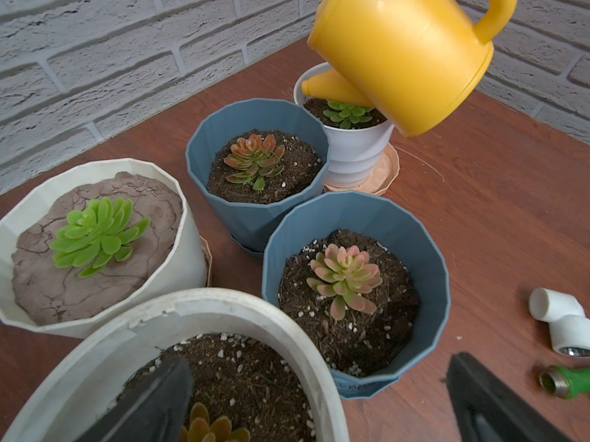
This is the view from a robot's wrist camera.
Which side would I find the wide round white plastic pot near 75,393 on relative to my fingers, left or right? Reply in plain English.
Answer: Relative to my fingers, the wide round white plastic pot near 75,393 is on my left.
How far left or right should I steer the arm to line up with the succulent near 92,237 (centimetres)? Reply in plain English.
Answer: The horizontal offset in the image from the tool tip to the succulent near 92,237 is 17.3 cm left.
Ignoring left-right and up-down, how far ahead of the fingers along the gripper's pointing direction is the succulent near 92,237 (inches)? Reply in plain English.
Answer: Looking down the gripper's axis, the fingertips are behind the succulent near 92,237 by 4.5 in.
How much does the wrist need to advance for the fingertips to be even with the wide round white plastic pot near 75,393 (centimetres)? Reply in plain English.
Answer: The approach-axis offset between the TCP and the wide round white plastic pot near 75,393 is 3.0 cm.
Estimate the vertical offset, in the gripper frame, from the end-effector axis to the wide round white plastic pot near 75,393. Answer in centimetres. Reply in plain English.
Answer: For the arm to point straight at the wide round white plastic pot near 75,393, its up/down shift in the gripper's frame is 6.6 cm down.
